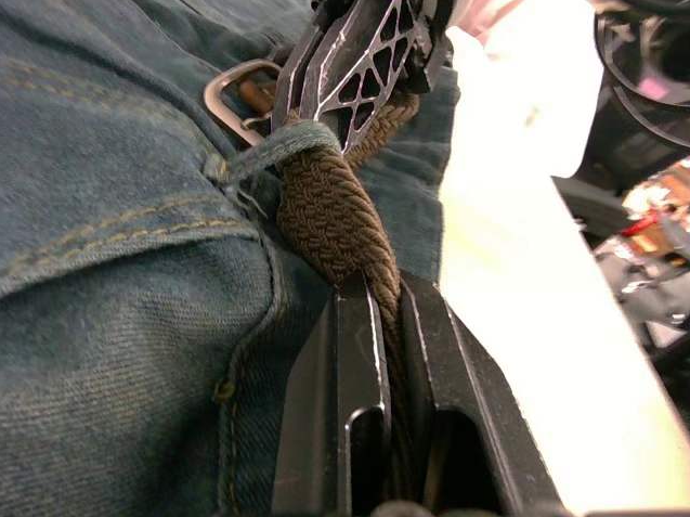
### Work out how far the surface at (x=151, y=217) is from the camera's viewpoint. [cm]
9.0 cm

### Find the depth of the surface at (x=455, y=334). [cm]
6.9 cm

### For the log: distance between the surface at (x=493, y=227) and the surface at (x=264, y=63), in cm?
15.2 cm

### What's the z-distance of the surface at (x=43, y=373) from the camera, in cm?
6.7 cm

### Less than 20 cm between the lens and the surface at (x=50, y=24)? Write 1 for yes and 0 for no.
1

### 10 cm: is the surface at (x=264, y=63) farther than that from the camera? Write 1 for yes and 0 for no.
1

